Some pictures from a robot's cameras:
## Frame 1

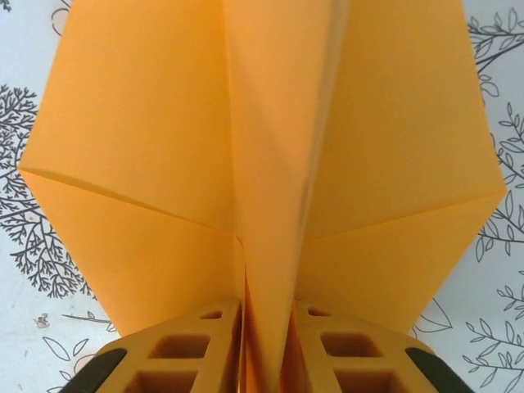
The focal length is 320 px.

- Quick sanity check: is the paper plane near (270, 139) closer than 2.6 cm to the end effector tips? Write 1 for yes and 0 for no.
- 0
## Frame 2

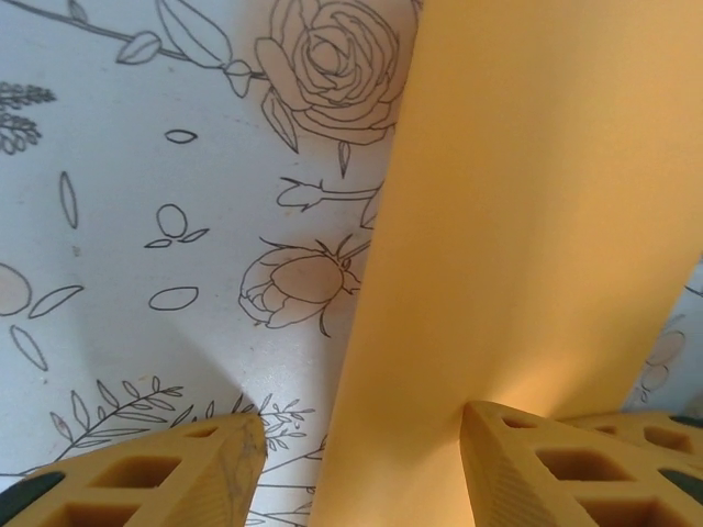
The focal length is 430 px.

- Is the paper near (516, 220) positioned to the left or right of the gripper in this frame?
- right
